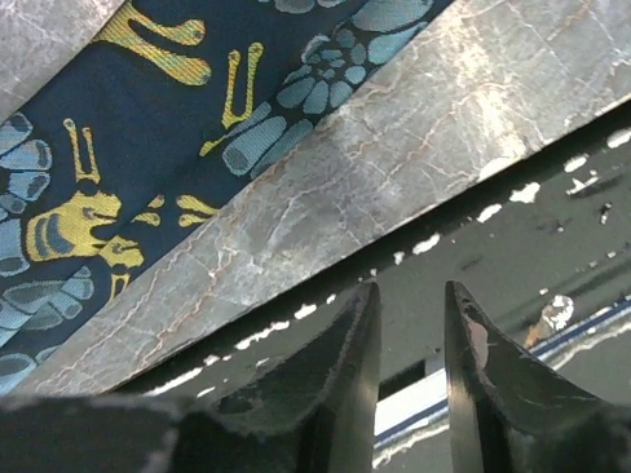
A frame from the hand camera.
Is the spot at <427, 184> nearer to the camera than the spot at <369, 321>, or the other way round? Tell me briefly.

The nearer one is the spot at <369, 321>.

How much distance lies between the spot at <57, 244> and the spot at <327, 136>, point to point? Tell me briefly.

The distance is about 7.3 cm.

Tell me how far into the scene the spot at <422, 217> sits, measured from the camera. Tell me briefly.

I'd say 16.1 cm.

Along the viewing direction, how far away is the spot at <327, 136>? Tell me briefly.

That's 14.7 cm.

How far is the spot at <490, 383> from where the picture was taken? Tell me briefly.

That's 7.9 cm.

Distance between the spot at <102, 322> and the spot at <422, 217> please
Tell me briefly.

That's roughly 9.5 cm.

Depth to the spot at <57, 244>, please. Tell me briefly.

The depth is 15.4 cm.

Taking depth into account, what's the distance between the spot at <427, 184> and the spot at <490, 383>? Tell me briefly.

About 8.4 cm, straight-line.

